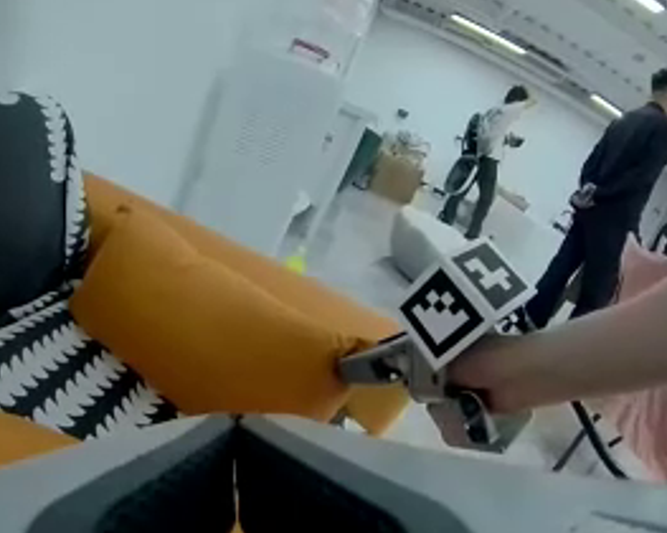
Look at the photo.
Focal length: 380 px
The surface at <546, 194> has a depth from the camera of 556.0 centimeters.
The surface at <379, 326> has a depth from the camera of 53.8 centimeters.
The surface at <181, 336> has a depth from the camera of 39.9 centimeters.
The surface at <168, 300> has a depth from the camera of 40.0 centimeters.
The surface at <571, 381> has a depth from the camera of 26.5 centimeters.
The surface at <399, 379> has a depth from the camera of 35.6 centimeters.
